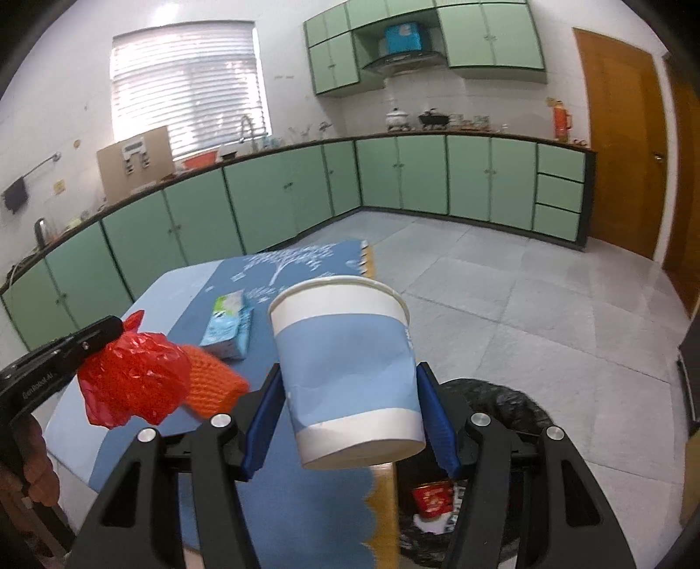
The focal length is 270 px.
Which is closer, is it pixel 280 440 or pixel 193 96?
pixel 280 440

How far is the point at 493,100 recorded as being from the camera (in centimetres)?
167.6

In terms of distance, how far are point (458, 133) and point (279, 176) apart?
1.43 metres

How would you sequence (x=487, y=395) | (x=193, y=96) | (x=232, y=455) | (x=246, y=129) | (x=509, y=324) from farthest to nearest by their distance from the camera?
1. (x=246, y=129)
2. (x=193, y=96)
3. (x=509, y=324)
4. (x=487, y=395)
5. (x=232, y=455)

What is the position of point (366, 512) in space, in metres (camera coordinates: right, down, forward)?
(0.012, 0.158, 0.152)

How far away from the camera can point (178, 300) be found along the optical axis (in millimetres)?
471

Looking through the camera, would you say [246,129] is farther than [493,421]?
Yes

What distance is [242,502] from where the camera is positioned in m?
0.16

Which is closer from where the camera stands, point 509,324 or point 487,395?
point 487,395

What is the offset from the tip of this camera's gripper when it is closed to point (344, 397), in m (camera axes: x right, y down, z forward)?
(-0.003, -0.003, -0.042)

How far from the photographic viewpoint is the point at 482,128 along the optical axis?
5.274 ft

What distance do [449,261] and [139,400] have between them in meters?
1.61

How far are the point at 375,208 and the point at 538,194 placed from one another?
1.58 metres

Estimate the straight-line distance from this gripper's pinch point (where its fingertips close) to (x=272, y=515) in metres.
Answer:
0.15

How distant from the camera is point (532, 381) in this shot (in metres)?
0.75

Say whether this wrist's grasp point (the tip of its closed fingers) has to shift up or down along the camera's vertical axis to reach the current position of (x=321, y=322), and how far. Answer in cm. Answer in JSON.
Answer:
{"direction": "up", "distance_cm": 2.7}

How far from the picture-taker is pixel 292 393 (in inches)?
3.67

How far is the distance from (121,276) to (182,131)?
4.227ft

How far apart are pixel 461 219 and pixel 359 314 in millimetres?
2267

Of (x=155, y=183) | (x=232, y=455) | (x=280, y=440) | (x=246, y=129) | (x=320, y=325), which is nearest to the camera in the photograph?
(x=232, y=455)

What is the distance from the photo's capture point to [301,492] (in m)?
0.17

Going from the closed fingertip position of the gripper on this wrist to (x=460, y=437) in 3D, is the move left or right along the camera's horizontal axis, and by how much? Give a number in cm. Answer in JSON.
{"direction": "right", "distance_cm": 3.2}

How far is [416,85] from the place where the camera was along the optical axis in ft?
6.68

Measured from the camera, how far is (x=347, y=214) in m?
2.57

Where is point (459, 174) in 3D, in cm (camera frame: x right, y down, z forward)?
(87.2, -98.6, 185.9)

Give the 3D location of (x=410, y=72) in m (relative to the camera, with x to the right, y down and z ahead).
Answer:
(0.614, -2.317, 1.985)

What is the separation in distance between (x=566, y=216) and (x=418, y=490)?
200.4 cm
